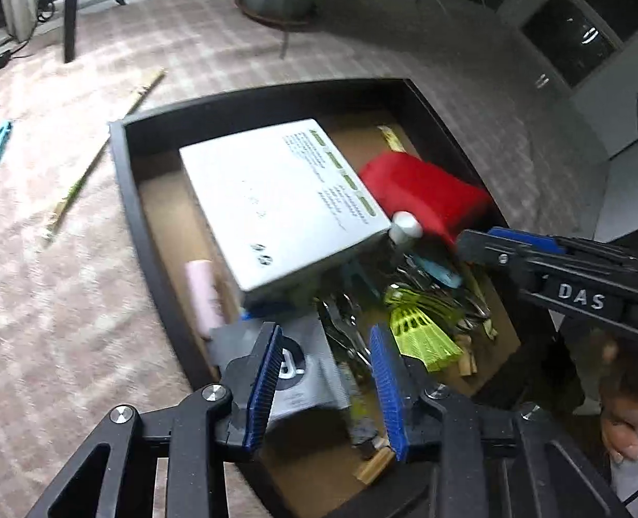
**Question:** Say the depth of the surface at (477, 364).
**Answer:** Around 27.2 cm.

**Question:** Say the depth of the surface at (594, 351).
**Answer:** Around 74.0 cm.

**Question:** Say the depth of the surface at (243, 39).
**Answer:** Around 32.2 cm.

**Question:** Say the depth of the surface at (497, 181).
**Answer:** Around 38.6 cm.

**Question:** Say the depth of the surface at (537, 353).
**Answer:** Around 27.8 cm.

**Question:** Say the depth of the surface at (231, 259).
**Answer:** Around 18.4 cm.

